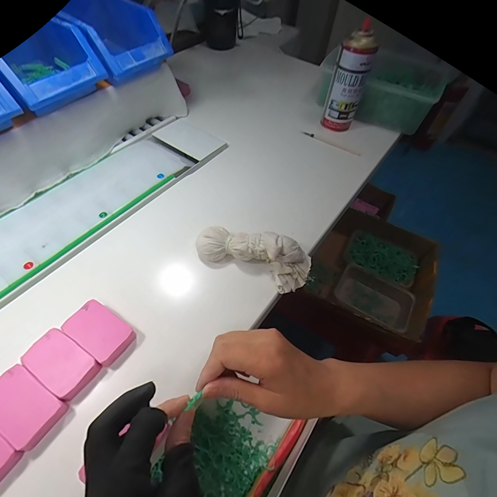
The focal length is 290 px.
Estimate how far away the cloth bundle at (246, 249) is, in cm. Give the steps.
Opposite edges: (201, 231), (308, 276)
Physical size: about 15.8 cm
Size in pixels = sqrt((308 - 201)^2 + (276 - 231)^2) = 116 px
Depth = focal length * physical size / size in pixels = 290 * 15.8 / 116 = 39.5 cm
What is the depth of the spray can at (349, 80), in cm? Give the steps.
Opposite edges: (370, 16), (330, 129)
Physical size: about 23.5 cm
Size in pixels = sqrt((370 - 330)^2 + (129 - 16)^2) = 120 px
Depth = focal length * physical size / size in pixels = 290 * 23.5 / 120 = 56.8 cm
